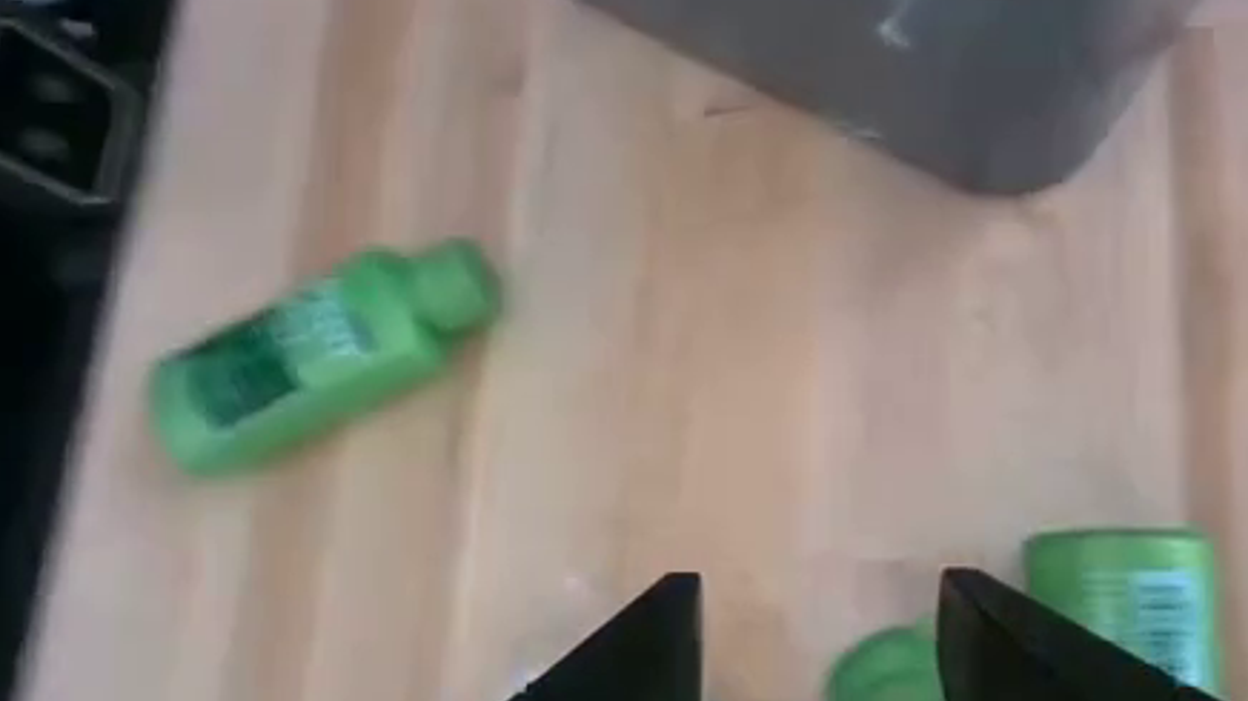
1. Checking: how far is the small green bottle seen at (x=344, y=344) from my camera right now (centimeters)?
Roughly 24.0 cm.
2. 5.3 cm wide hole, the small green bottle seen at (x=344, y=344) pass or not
Yep.
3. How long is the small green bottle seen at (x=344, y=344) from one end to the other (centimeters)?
Roughly 9.8 cm.
